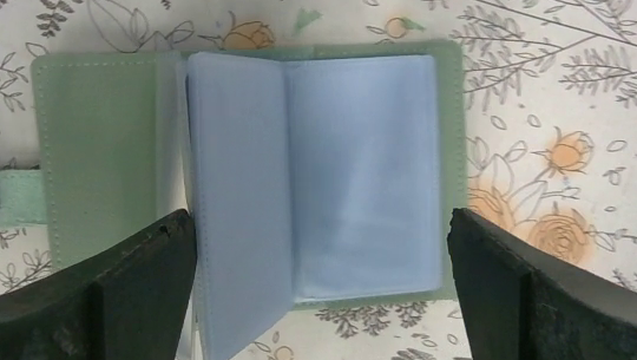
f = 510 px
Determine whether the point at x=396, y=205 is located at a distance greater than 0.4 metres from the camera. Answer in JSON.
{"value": false}
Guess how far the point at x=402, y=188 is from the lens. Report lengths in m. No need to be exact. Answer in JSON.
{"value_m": 0.20}
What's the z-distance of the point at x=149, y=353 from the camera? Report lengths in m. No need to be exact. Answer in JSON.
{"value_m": 0.11}
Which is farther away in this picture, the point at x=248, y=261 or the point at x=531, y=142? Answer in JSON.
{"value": "point at x=531, y=142"}
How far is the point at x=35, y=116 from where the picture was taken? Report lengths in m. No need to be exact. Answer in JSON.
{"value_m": 0.19}
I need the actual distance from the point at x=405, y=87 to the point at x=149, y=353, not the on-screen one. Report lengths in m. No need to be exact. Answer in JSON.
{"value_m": 0.13}
